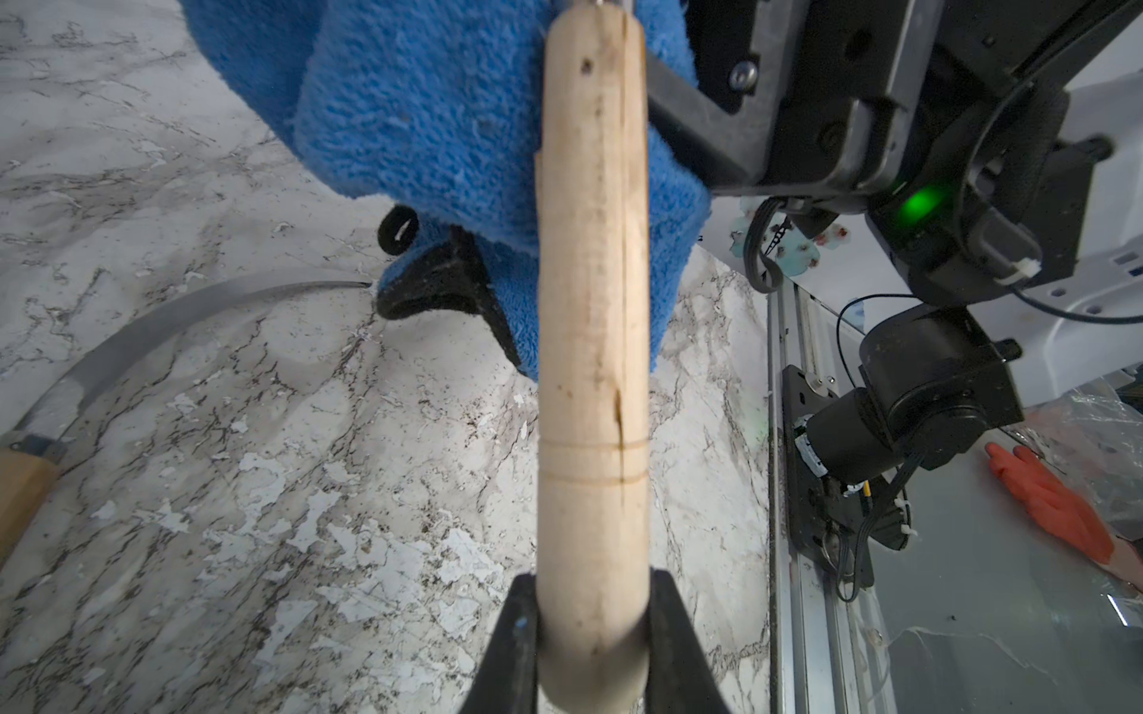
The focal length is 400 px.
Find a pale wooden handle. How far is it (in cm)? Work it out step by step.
Location: (613, 395)
Opposite edges: (539, 358), (648, 358)
Size in the image = 648 − 539 = 109 px
Real size ≈ 1.8 cm
Distance = focal length × real size ÷ size in the image = 400 × 1.8 ÷ 109 = 6.6 cm
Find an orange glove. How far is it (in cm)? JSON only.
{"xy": [1030, 487], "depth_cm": 49.3}
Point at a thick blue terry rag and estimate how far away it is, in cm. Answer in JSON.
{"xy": [399, 93], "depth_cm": 7.4}
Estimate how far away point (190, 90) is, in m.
0.298
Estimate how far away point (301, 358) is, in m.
0.221
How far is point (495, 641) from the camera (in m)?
0.063
